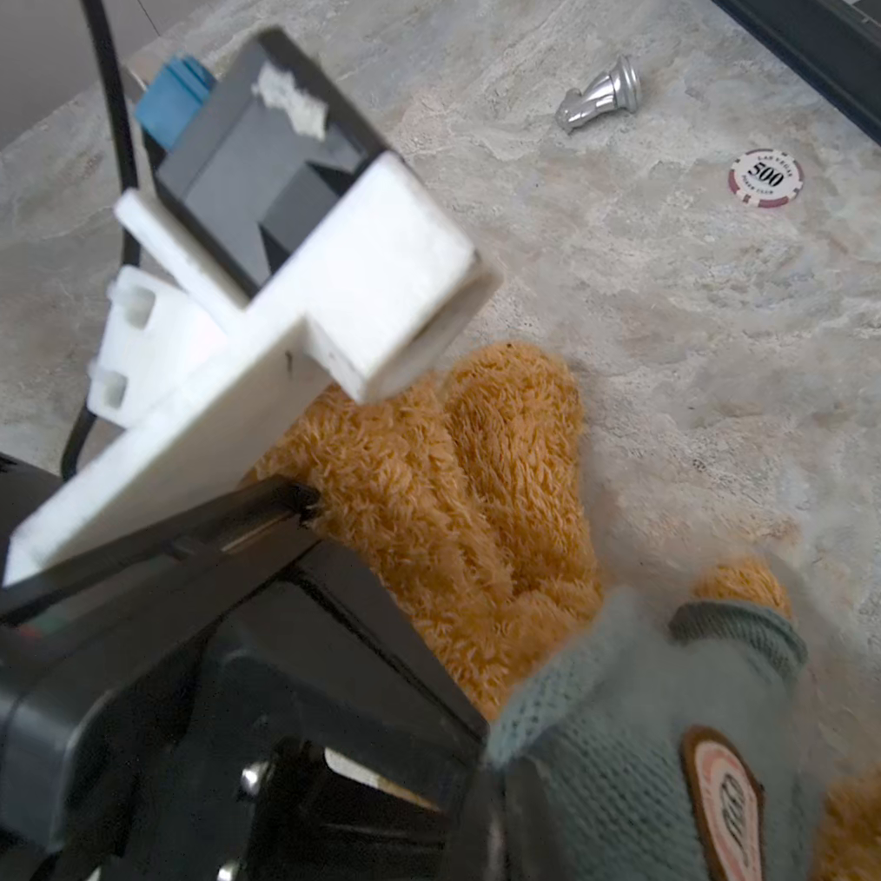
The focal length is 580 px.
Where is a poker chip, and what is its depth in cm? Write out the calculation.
Pixel: (767, 179)
Endpoints: (728, 178), (803, 178)
Apparent span = 803 - 728 = 75 px
Physical span ≈ 4.1 cm
Depth = focal length × physical span / apparent span = 580 × 4.1 / 75 = 31.7 cm
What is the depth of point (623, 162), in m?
0.357
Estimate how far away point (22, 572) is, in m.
0.097
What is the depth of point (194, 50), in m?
0.452
